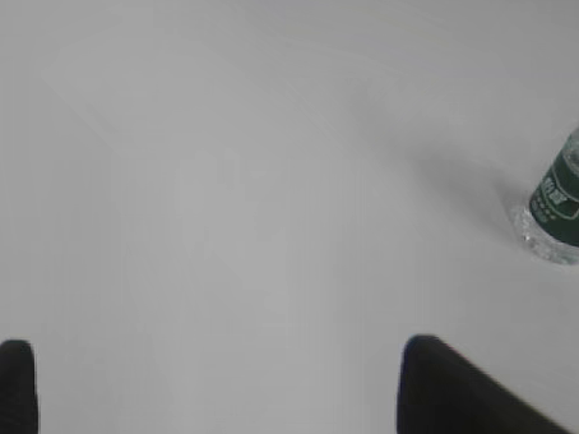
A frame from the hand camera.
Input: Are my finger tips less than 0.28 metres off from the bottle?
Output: Nope
